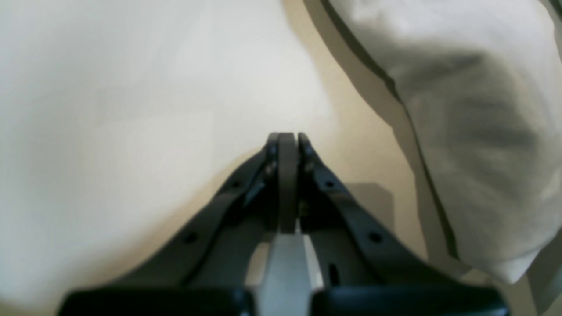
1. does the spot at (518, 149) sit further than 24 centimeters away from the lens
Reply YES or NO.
NO.
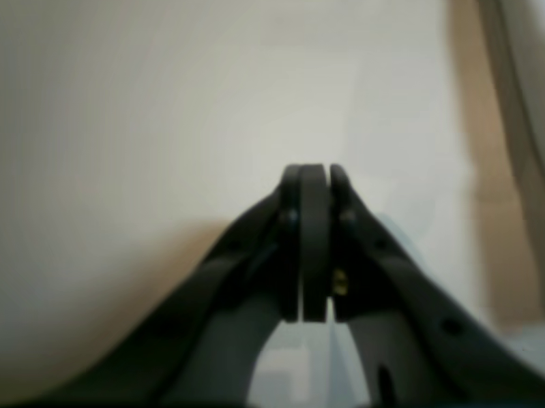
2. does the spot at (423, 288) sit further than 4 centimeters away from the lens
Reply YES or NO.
YES.
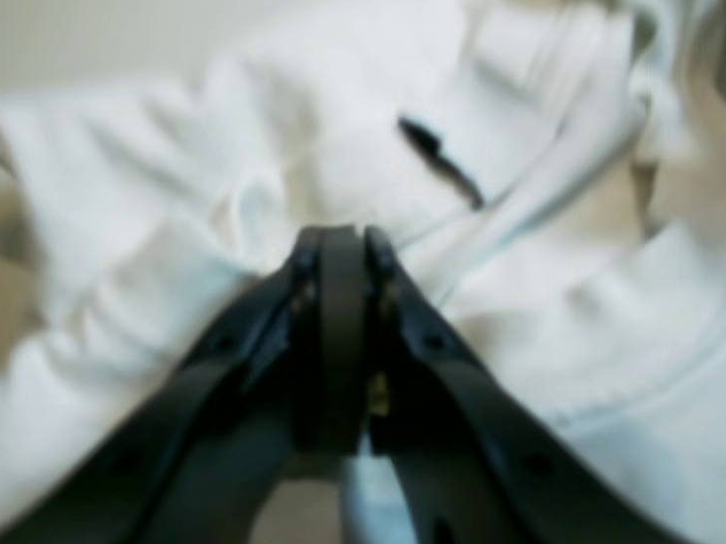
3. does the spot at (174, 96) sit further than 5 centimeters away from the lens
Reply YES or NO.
YES.
